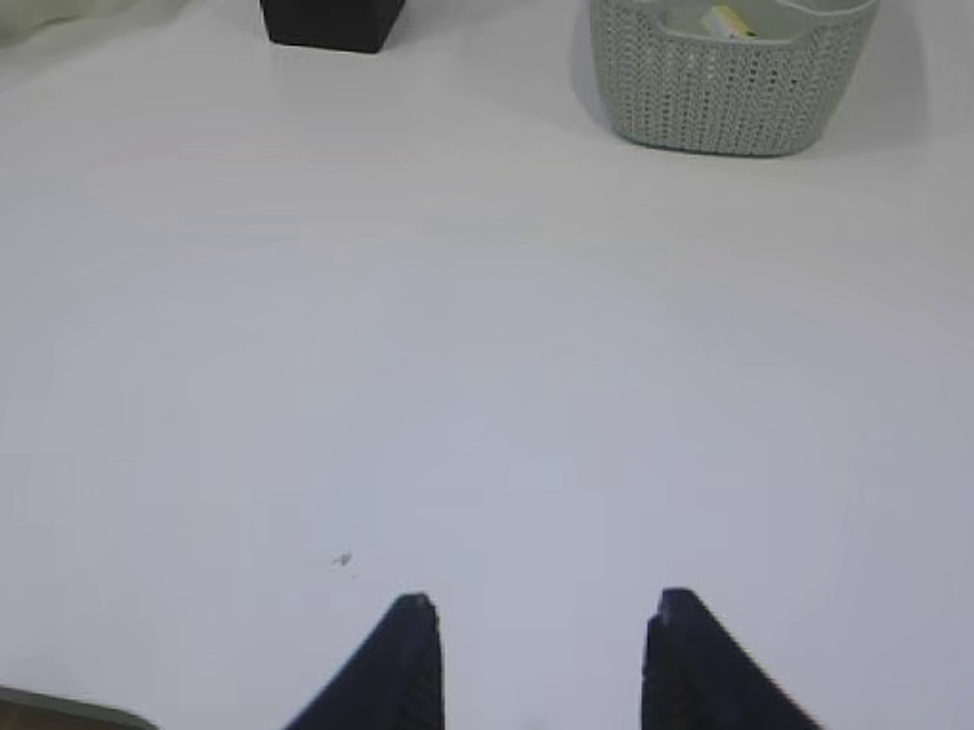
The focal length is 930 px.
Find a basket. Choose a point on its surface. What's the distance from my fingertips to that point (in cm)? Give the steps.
Where the fingertips would meet: pixel (539, 619), depth ≈ 12.1 cm
Basket: pixel (734, 88), depth ≈ 48.9 cm
Forward = object depth - fingertip depth = 48.9 - 12.1 = 36.8 cm
Right of the fingertips ≈ 9.8 cm
Down from the fingertips ≈ -19.9 cm
Straight-line distance = √(forward² + right² + down²) = √(36.8² + 9.8² + (-19.9)²) = 43.0 cm
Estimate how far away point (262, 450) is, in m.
0.41
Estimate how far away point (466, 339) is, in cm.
44.4
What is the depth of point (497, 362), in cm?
43.5
